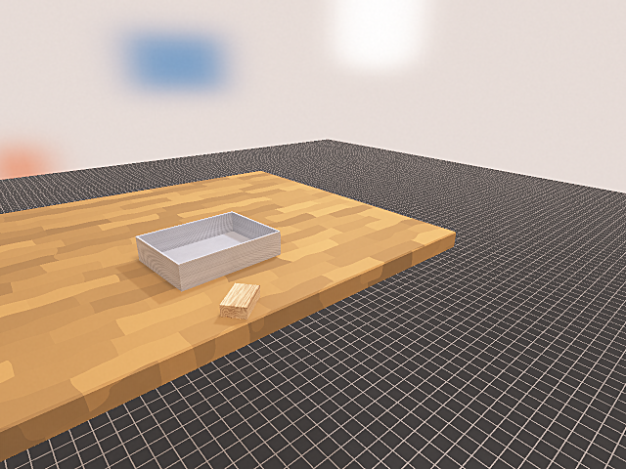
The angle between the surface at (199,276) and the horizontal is 90°.
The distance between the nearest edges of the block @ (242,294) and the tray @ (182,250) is 5.0cm.
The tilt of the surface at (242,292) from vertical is 90°.
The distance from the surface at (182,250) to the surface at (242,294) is 18.3cm.
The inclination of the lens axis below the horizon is 22°.
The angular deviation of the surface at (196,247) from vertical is 88°.
